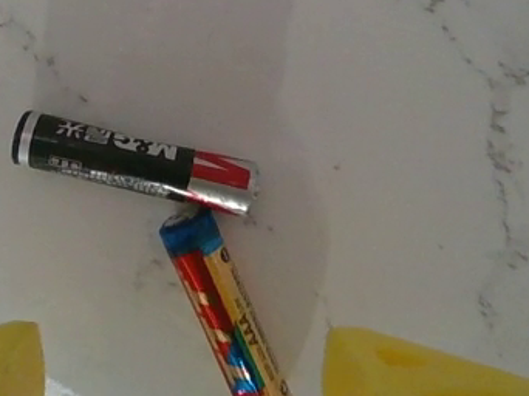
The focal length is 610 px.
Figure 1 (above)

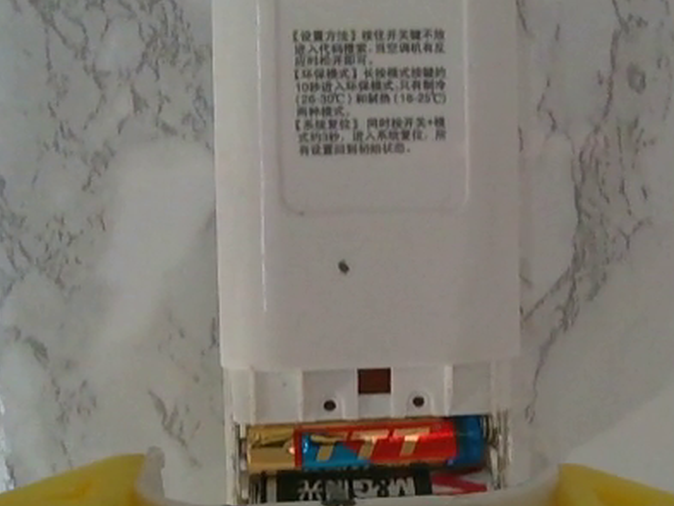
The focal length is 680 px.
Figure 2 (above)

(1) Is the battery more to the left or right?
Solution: Right.
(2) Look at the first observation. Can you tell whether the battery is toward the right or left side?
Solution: Left.
